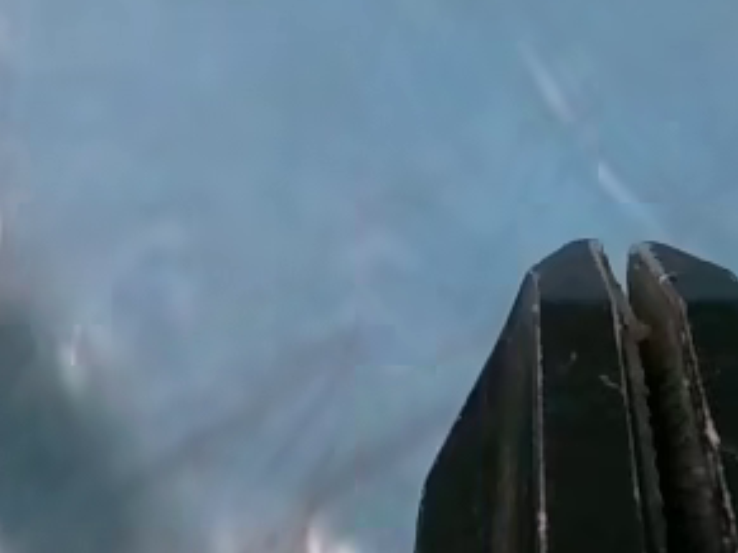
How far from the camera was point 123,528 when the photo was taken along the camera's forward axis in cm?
15.1

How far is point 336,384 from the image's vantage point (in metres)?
0.16

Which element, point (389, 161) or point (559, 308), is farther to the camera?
point (389, 161)

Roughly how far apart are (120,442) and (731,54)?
0.14 meters

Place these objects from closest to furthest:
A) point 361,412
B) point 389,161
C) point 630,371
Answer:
point 630,371
point 361,412
point 389,161

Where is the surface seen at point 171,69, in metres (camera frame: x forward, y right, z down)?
(0.197, -0.038, -0.040)

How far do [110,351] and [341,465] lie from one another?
4.1 cm

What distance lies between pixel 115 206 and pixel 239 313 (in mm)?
31

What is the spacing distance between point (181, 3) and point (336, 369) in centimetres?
8.9

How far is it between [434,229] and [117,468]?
62 millimetres

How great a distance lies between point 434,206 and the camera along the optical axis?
0.583ft

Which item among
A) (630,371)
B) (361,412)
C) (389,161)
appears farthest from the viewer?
(389,161)

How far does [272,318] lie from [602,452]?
0.344 feet

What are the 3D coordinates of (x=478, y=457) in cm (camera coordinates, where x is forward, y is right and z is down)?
(7.3, 0.8, 1.3)

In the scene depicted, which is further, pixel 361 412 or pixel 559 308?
pixel 361 412

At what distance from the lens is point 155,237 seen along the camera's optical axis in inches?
6.96

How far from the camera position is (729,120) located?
0.607 ft

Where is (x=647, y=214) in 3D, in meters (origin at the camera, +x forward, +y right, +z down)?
(0.174, 0.049, -0.011)

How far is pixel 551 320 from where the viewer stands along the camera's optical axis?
0.261 feet

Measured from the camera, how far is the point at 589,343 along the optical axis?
7.7cm

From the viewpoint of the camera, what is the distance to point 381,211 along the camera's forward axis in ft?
0.58

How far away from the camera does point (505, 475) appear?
0.228 feet
